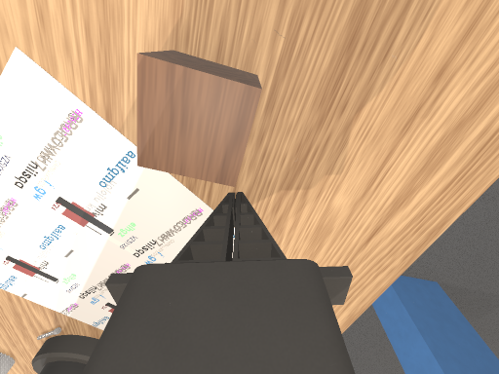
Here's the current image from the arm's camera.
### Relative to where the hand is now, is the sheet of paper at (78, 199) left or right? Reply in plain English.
Going by the photo, left.

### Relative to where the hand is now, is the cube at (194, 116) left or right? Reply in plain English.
Going by the photo, left.

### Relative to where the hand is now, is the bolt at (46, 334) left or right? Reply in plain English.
Going by the photo, left.

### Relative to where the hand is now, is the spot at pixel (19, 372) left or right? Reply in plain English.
Going by the photo, left.

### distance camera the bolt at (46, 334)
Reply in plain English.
Maybe 9.5 inches.

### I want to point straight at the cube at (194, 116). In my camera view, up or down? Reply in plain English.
Shift up.

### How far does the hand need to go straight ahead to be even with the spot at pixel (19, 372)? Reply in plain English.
0.3 inches in the pointing direction.

